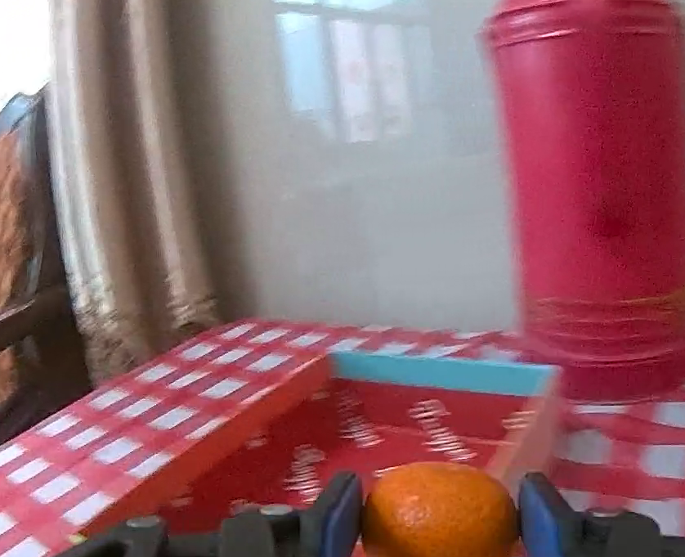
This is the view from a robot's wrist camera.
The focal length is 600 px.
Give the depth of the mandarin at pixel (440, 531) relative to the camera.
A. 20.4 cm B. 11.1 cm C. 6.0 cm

B

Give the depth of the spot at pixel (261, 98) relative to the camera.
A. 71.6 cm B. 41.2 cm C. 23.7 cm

A

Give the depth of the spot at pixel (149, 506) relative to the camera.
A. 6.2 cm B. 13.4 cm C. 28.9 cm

C

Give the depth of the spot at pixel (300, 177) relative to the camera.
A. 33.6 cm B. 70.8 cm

B

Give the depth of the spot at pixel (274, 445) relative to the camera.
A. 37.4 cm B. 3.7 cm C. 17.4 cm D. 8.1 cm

A

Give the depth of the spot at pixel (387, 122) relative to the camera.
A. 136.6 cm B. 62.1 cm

B

